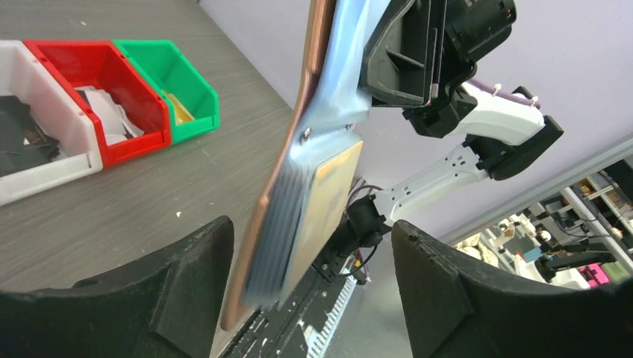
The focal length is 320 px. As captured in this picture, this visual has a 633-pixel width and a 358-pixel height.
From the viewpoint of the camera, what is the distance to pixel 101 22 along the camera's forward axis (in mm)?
627

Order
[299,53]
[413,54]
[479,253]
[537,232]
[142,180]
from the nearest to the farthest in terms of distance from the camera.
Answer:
[413,54] < [142,180] < [299,53] < [479,253] < [537,232]

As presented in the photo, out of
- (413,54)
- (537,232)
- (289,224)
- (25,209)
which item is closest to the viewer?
(289,224)

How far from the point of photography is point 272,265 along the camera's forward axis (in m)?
0.113

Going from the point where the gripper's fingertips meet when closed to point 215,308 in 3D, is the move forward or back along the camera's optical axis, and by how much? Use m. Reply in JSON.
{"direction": "back", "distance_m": 0.028}

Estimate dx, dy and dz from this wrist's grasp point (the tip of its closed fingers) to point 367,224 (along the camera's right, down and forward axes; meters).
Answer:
(0.100, 0.064, 0.463)

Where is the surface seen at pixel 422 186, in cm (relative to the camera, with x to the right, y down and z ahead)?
(18.8, 0.9, 57.4)

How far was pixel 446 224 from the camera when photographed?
0.920 meters

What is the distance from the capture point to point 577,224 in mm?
911

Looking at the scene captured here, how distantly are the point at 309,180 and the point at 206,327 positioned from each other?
6.2 cm

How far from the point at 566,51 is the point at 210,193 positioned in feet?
2.530

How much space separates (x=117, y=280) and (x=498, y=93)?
0.467 m

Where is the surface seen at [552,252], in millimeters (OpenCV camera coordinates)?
(962, 291, 1302)

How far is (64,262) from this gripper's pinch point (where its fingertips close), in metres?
0.373

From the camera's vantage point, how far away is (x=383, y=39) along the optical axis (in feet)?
0.520

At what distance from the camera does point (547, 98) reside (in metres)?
0.708

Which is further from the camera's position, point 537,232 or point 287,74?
point 537,232

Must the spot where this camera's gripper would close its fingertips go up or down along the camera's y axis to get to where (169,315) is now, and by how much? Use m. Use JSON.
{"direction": "down", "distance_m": 0.017}

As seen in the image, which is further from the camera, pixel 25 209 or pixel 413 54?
pixel 25 209

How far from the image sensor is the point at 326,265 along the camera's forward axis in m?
0.643

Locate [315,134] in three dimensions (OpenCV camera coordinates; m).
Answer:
(0.000, -0.017, 0.121)

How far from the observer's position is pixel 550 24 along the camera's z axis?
25.87 inches

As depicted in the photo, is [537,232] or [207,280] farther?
[537,232]

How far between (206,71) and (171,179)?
1.143ft

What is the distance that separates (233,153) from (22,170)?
339 mm

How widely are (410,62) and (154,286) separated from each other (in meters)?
0.179

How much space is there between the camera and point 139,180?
491 millimetres
